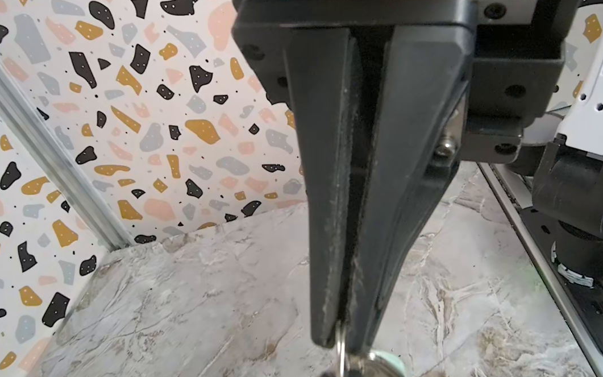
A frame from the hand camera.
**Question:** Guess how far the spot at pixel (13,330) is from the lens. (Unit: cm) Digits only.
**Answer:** 62.9

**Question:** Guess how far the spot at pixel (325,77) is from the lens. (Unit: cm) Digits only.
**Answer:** 10.1

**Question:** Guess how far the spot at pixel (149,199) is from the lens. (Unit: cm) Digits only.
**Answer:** 80.1

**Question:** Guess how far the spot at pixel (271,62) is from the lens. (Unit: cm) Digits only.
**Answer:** 12.4

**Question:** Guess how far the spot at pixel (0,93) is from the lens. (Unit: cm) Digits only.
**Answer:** 67.1

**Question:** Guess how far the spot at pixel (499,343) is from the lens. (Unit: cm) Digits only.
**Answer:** 37.9

